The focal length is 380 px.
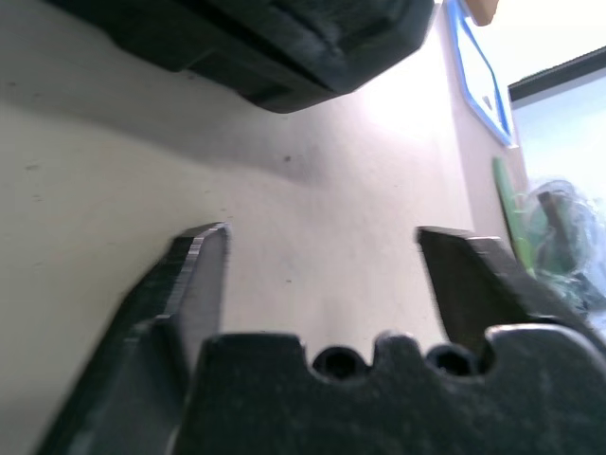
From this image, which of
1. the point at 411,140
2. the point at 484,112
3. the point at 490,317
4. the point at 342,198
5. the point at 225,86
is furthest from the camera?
the point at 484,112

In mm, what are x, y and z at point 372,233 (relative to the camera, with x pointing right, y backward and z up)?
(38, -188, -5)

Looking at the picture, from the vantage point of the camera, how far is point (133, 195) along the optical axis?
93 millimetres

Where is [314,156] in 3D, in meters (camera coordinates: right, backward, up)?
(0.008, -0.162, 0.029)

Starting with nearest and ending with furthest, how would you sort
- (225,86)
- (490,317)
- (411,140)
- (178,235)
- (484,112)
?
(490,317) → (178,235) → (225,86) → (411,140) → (484,112)

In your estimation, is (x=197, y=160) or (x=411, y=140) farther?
(x=411, y=140)

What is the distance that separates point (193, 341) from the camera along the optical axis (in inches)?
2.72

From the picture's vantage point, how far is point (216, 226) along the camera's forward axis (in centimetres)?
9.9

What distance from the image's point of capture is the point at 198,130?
11.2 cm

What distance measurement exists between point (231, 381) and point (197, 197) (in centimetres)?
6.6

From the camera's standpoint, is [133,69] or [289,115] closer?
[133,69]

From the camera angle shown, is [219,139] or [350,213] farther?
[350,213]

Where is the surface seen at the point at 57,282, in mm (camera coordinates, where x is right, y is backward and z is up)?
(-51, -79, -13)

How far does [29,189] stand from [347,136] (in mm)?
144

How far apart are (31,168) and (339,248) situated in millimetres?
115

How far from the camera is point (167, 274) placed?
7.0 cm

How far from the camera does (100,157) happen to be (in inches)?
3.51

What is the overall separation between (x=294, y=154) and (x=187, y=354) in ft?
0.331

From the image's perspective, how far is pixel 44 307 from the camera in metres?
0.076

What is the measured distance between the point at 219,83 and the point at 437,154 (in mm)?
225

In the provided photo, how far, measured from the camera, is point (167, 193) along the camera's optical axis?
0.330ft

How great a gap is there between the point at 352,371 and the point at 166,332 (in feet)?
0.104

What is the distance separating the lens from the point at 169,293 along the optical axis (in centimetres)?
6.6
